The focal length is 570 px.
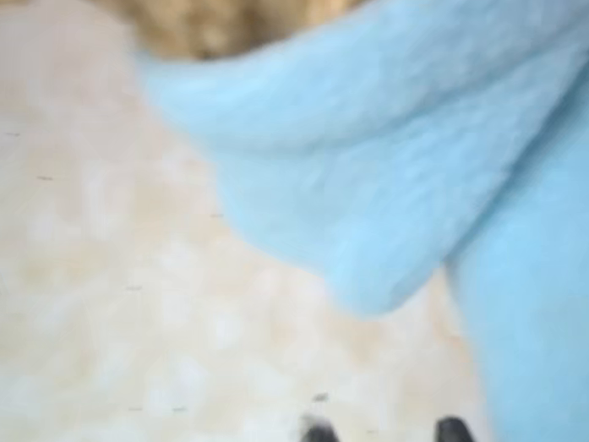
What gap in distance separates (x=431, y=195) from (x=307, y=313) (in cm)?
16.7

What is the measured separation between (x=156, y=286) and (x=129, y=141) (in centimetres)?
8.3

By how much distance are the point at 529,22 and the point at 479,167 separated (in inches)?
0.65

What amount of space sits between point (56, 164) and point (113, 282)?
0.090 meters

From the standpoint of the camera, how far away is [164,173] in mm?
293

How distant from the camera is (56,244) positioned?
0.312 m

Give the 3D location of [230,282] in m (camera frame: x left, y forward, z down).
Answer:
(0.025, 0.252, 0.022)

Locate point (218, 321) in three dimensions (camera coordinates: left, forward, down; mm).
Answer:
(29, 248, 36)

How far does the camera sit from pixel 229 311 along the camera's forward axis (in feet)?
0.811

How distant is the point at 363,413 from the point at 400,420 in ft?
0.045

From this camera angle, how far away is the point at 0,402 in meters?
0.292

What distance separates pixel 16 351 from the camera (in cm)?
29.8

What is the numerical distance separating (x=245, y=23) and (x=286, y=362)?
17.6 cm

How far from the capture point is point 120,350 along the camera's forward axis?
268 mm

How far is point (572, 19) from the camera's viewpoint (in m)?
0.054

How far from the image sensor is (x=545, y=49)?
5.6cm

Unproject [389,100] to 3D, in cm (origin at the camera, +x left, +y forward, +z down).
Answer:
(-1.0, 5.8, -1.2)

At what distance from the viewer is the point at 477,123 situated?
0.060m
